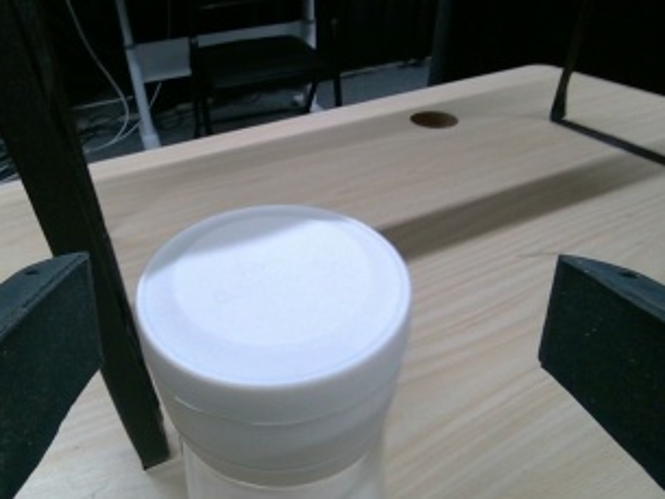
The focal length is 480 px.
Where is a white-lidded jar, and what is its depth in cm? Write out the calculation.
Location: (275, 290)
Opposite edges: (147, 357), (402, 357)
Apparent size = 402 - 147 = 255 px
Actual size ≈ 4.8 cm
Depth = focal length · actual size / apparent size = 480 · 4.8 / 255 = 9.0 cm
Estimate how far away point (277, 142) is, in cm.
47.8
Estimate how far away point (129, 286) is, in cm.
31.2
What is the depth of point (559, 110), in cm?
47.5
